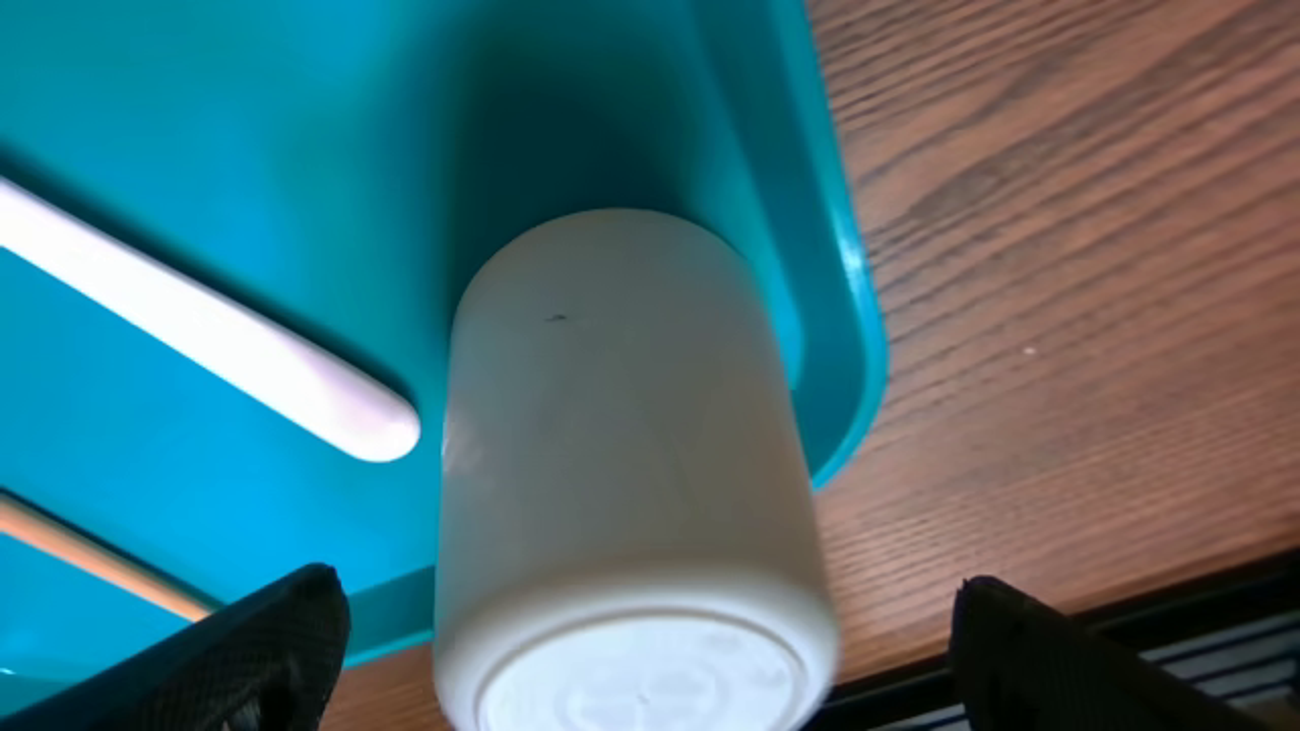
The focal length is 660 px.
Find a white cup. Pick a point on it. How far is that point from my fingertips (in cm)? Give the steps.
Where the fingertips would meet: pixel (645, 600), depth ≈ 9.5 cm
White cup: pixel (634, 616), depth ≈ 7.7 cm
Forward = object depth − fingertip depth = 7.7 − 9.5 = -1.8 cm
Right of the fingertips ≈ -0.1 cm
Down from the fingertips ≈ -0.5 cm
Total distance = √(forward² + right² + down²) = √((-1.8)² + (-0.1)² + (-0.5)²) = 1.9 cm
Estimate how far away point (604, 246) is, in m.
0.123
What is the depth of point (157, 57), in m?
0.115
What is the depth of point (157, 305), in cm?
13.2
